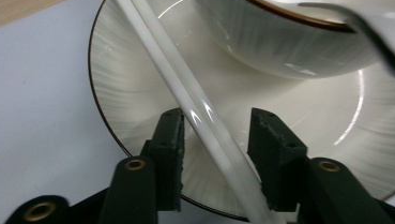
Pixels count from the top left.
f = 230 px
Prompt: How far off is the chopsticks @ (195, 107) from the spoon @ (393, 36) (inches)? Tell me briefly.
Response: ~2.5 inches

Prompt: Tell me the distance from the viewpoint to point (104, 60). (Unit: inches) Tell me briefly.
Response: Close to 4.8 inches.

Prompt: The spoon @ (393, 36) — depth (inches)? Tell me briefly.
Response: 1.9 inches from the camera.

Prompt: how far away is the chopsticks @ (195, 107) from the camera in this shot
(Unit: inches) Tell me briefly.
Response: Somewhere near 3.7 inches.

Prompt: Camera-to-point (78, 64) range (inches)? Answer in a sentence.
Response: Point (78, 64) sits about 5.9 inches away.

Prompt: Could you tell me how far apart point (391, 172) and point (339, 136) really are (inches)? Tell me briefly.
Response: Best guess: 1.1 inches.

